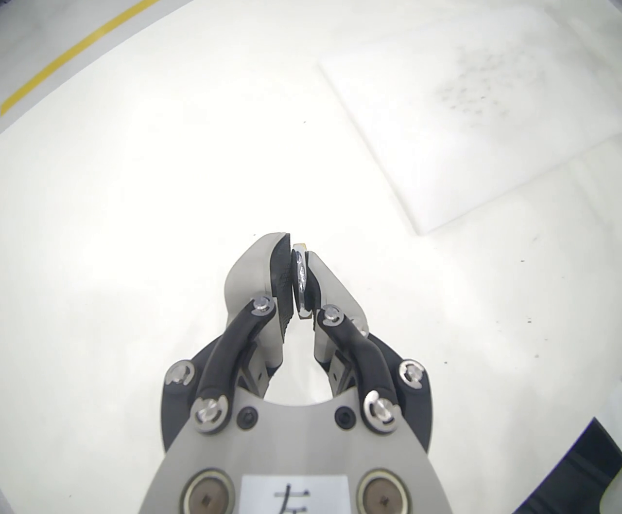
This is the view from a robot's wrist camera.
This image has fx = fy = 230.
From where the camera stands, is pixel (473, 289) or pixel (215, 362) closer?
pixel (215, 362)
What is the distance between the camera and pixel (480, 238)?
~19.9 centimetres
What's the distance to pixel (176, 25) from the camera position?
~23.7 centimetres
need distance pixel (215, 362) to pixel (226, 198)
~16.7 centimetres
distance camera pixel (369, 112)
~21.7 centimetres
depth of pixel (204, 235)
~20.2 centimetres
